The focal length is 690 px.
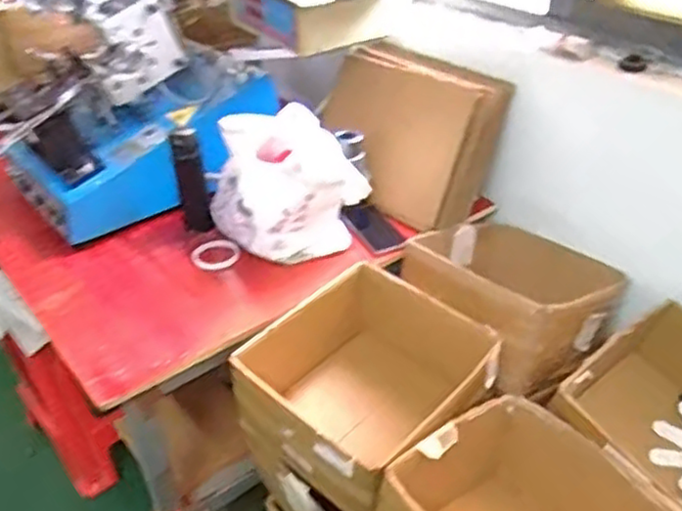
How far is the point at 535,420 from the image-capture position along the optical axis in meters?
1.095

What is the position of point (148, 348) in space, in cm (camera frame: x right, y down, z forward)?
(-30.9, 14.9, 113.4)

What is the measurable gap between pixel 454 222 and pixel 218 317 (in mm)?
493

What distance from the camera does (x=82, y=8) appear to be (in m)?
1.352

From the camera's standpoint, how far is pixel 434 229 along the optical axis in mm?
1365

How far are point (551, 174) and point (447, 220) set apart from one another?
9.04 inches

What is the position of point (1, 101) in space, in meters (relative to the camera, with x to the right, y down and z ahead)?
(-0.645, -0.294, 1.357)

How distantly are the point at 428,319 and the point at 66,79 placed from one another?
0.864m

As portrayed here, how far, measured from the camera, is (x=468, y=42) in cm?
141.6

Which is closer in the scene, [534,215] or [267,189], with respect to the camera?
[267,189]

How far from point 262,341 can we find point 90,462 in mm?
734

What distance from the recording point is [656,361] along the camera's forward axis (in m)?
1.203

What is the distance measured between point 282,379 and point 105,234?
47.1 cm

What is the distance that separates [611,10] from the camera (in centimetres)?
125.5

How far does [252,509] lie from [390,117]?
933 millimetres

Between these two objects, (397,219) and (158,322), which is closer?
(158,322)

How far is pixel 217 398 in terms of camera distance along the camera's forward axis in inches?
58.72

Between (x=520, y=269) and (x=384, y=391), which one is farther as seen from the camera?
(x=520, y=269)

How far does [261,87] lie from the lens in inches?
60.28

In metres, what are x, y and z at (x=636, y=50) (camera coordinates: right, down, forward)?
(0.503, -0.350, 1.160)

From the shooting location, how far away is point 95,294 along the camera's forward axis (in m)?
1.293
